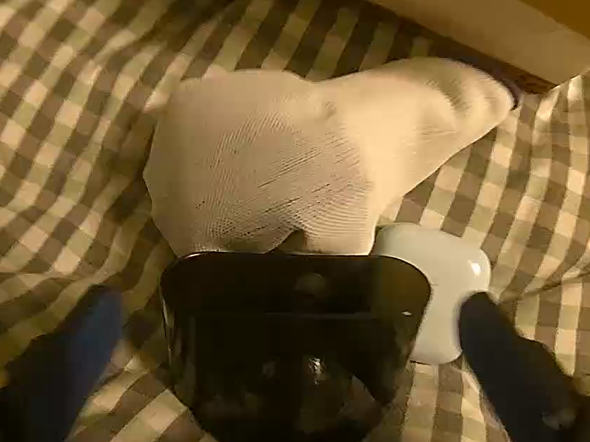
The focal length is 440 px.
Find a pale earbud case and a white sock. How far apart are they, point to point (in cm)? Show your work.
Pale earbud case: at (447, 289), depth: about 13.7 cm
White sock: at (291, 155), depth: about 11.9 cm
Difference across the image: about 6.9 cm
Depth difference = 13.7 - 11.9 = 1.8 cm
Total distance = sqrt(difference across the image^2 + depth difference^2) = sqrt(6.9^2 + 1.8^2) = 7.1 cm
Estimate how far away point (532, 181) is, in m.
0.153
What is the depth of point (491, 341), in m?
0.085
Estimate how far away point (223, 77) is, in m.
0.136
